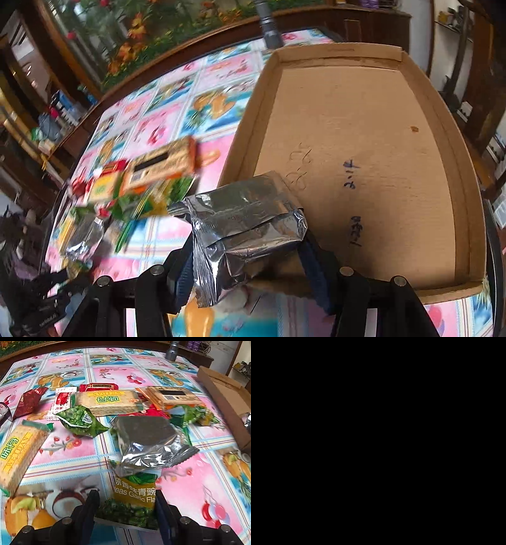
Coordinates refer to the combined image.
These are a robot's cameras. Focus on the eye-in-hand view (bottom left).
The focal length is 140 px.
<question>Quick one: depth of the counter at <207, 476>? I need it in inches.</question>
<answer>6.2 inches</answer>
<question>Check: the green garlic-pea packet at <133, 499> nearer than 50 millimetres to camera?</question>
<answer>No</answer>
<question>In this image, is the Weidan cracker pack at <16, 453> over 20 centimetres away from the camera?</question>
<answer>No</answer>
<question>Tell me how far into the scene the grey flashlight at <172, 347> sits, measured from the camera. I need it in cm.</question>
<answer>45.8 centimetres</answer>
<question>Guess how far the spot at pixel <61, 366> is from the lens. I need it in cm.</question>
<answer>34.3 centimetres</answer>
